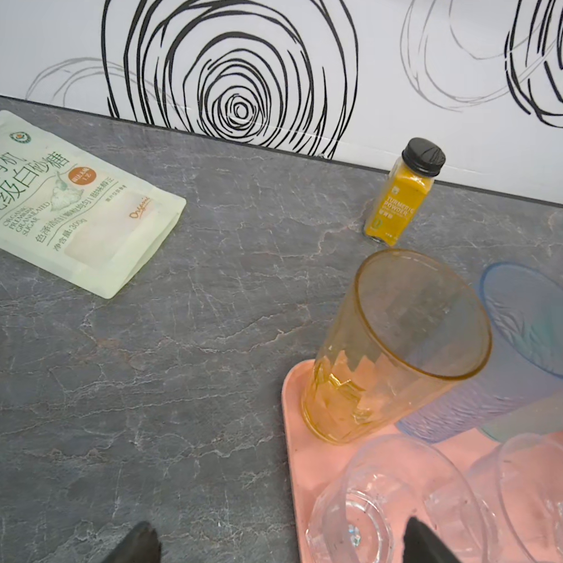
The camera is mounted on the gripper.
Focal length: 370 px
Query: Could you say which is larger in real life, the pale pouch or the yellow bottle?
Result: the pale pouch
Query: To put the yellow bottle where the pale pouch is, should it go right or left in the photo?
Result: left
